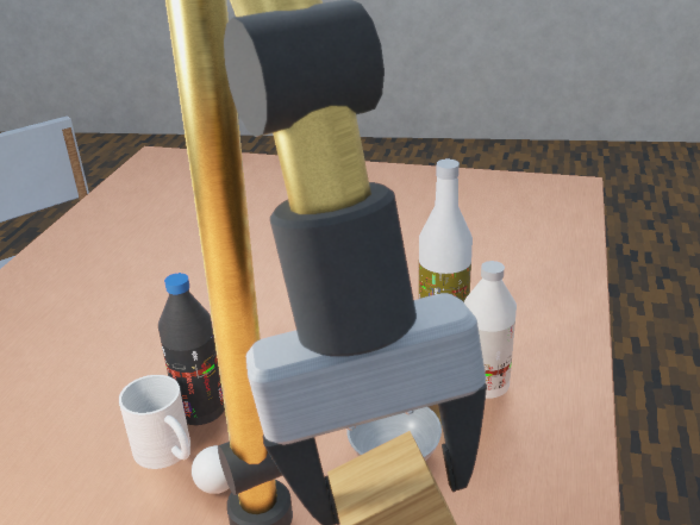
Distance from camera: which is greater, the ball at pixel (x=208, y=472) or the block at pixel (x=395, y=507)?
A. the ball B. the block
A
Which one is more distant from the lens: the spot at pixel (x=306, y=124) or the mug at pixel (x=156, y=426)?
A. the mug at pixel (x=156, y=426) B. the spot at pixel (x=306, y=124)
A
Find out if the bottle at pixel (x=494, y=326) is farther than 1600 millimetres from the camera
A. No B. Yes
A
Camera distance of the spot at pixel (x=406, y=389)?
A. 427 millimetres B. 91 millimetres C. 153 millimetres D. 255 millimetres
A
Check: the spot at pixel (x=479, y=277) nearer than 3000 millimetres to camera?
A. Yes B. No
A
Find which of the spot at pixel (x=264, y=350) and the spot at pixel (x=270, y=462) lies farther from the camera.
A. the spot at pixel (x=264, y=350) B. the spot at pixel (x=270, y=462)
B
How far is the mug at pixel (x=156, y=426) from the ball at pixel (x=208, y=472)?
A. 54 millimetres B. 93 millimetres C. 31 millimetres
B
